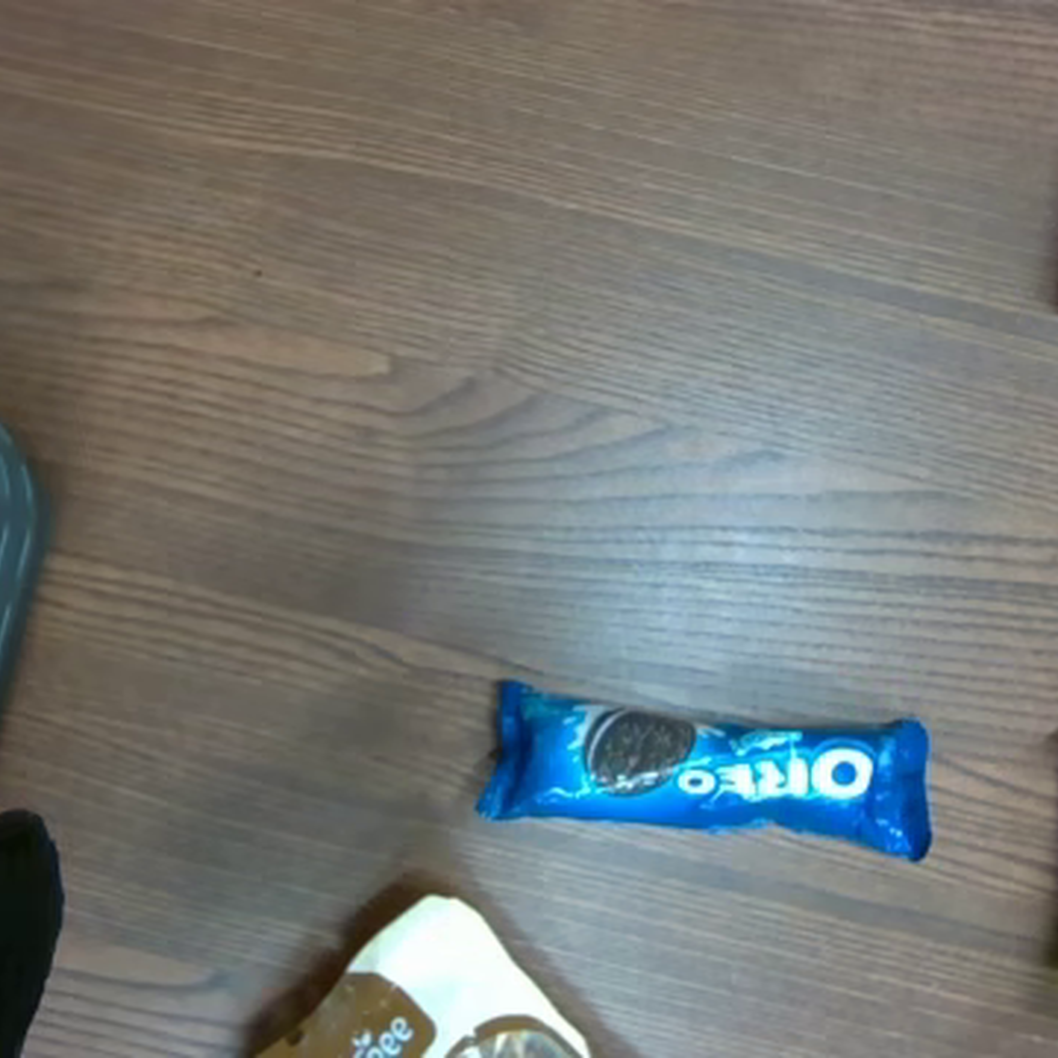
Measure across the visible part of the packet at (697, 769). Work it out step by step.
Real size ~ 18.3 cm
Edges: (500, 750), (924, 791)
Size in pixels = sqrt((924 - 500)**2 + (791 - 750)**2) = 426 px
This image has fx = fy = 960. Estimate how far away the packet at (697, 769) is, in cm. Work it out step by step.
Depth = focal length * real size / size in pixels = 960 * 18.3 / 426 = 41.2 cm
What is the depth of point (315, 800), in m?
0.425
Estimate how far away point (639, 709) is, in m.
0.436
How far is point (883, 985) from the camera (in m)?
0.432
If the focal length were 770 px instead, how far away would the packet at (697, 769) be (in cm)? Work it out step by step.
Depth = focal length * real size / size in pixels = 770 * 18.3 / 426 = 33.1 cm
